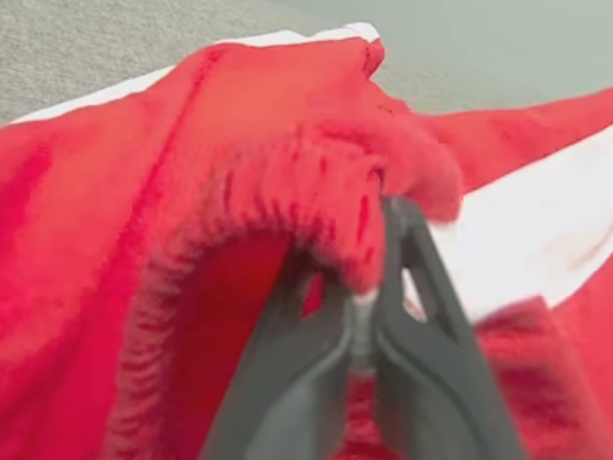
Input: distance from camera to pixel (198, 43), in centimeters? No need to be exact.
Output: Approx. 32 cm.
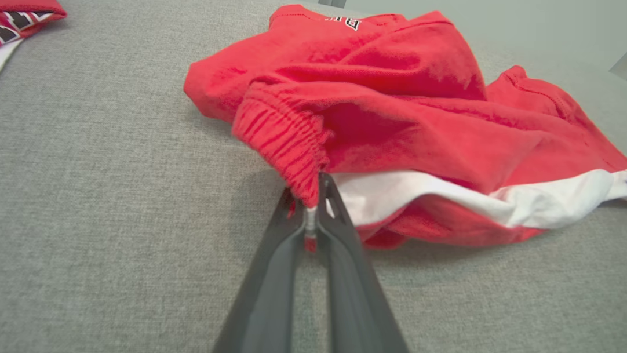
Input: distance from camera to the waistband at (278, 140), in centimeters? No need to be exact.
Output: Approx. 9 cm.
